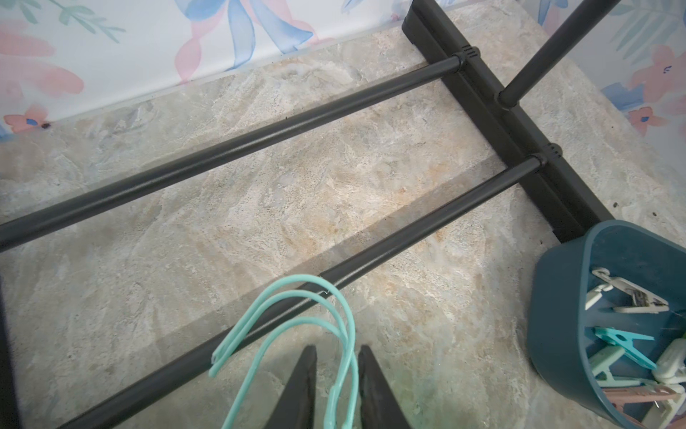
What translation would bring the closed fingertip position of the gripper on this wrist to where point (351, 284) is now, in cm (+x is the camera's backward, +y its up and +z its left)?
(-14.8, -1.2, -1.4)

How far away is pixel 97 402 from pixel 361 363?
242 millimetres

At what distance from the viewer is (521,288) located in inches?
10.39

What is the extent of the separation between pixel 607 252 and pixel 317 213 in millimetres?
312

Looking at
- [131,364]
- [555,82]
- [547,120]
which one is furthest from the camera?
[555,82]

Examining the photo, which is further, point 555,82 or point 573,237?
point 555,82

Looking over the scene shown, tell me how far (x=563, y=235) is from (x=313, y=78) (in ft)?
1.179

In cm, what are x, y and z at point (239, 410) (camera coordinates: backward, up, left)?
(-20.0, -15.0, 8.2)

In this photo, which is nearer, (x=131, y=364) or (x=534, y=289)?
(x=131, y=364)

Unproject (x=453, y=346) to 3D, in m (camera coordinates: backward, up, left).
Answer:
(-0.237, -0.118, -0.114)

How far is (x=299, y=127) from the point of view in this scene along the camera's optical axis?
257mm

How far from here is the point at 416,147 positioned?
0.307m

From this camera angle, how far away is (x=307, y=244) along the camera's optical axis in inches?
9.85

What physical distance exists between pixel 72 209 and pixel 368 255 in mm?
257

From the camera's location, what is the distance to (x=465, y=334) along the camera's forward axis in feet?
0.793

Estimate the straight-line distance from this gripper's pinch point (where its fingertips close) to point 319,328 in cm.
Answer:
14.0

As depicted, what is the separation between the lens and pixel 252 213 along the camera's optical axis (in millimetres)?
253

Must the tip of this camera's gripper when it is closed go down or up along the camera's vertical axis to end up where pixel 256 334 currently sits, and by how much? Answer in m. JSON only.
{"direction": "down", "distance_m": 0.038}

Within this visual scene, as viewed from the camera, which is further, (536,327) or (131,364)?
(536,327)

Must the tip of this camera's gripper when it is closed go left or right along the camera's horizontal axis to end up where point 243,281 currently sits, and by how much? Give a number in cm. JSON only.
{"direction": "left", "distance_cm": 9.1}

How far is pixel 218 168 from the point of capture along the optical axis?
0.264 meters

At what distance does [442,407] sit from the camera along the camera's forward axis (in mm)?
219

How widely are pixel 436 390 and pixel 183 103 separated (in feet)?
1.298

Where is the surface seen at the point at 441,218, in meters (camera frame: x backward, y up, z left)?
(-0.245, -0.001, -0.106)

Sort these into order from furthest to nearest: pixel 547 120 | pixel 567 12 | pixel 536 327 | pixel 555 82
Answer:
pixel 567 12 → pixel 555 82 → pixel 547 120 → pixel 536 327

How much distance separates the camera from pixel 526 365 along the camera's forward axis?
0.783 ft

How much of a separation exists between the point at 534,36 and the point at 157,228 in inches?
24.34
